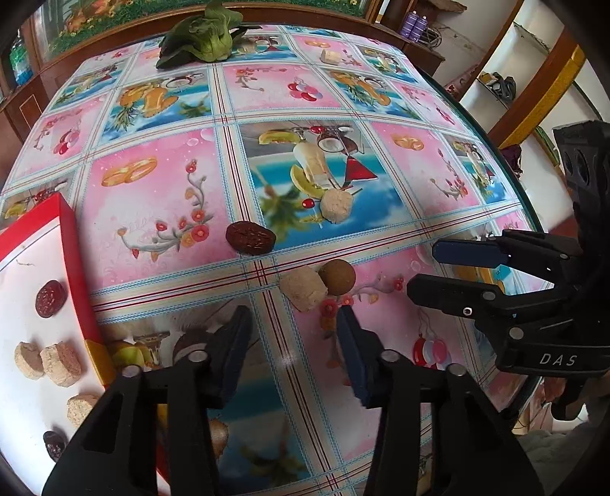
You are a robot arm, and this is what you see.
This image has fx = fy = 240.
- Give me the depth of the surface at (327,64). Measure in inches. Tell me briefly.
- Looking through the camera, the surface at (327,64) is about 11.5 inches away.
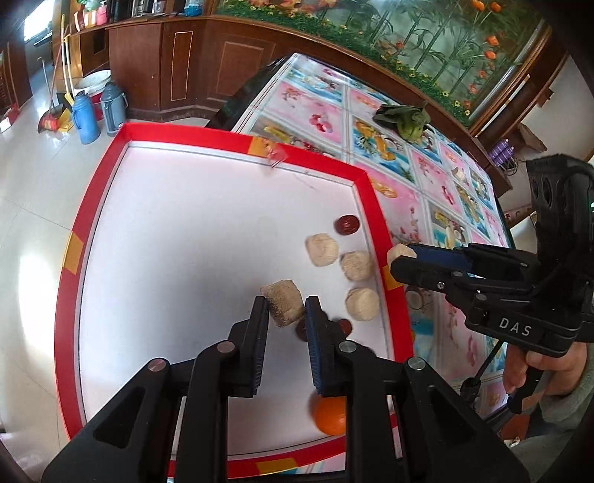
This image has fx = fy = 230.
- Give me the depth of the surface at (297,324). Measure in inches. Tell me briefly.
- Looking through the camera, the surface at (297,324) is about 6.4 inches away.
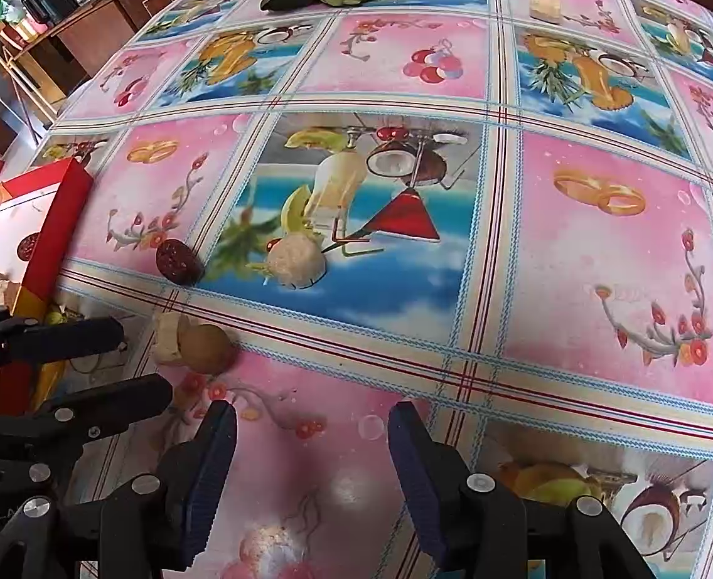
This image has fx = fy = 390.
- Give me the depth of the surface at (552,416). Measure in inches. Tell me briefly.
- Looking through the camera, the surface at (552,416) is about 5.1 inches away.
